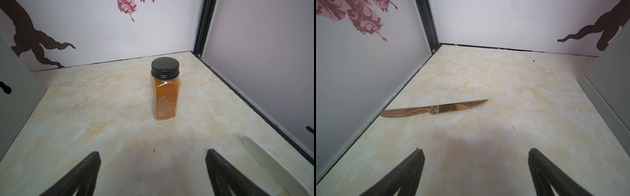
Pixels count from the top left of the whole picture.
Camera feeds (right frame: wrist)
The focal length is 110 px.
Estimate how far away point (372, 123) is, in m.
0.21
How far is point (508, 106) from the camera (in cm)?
22.6
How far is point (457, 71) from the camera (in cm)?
30.9
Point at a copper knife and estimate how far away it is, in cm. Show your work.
Location: (435, 108)
Endpoints: (380, 115), (482, 104)
Size in the image = sqrt((482 - 380)^2 + (115 - 104)^2) = 103 px
Physical size ≈ 20.2 cm
Depth = focal length * physical size / size in the image = 110 * 20.2 / 103 = 21.6 cm
